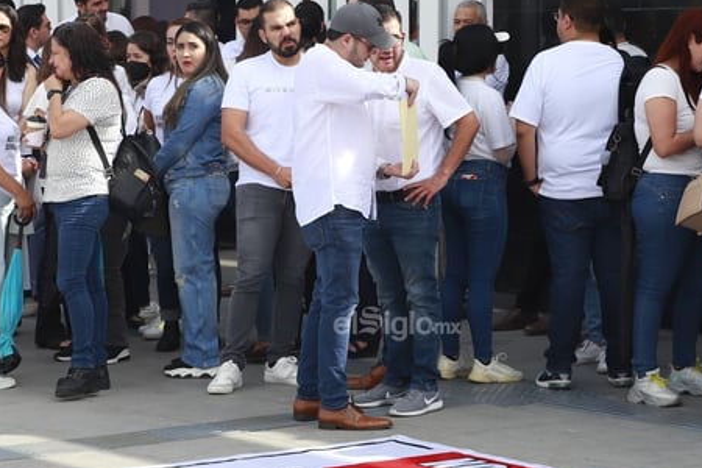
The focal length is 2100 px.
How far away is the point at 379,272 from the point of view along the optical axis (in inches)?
378

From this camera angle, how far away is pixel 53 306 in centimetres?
1142

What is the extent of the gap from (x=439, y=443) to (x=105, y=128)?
2317 mm

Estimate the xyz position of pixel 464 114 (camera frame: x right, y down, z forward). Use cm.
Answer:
(51, -54, 945)

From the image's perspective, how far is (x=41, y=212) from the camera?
37.8 ft

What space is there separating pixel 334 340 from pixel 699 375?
6.48ft

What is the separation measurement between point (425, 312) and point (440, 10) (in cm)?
363

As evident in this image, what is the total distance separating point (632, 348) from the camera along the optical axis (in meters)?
10.3

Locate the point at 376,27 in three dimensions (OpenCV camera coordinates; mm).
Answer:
(105, -846, 8596)

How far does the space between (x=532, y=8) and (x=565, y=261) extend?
3.09m

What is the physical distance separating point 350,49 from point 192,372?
245 cm

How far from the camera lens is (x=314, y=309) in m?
9.03

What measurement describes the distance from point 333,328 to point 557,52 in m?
1.94

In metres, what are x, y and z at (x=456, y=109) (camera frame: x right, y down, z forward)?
(0.47, -0.56, 9.46)

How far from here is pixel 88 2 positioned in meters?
14.1

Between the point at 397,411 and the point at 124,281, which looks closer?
the point at 397,411

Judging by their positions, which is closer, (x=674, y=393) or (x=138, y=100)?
(x=674, y=393)

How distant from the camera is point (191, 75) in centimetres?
1016

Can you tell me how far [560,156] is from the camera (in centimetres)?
978

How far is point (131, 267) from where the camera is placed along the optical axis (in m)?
12.1

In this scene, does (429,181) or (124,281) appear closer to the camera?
(429,181)
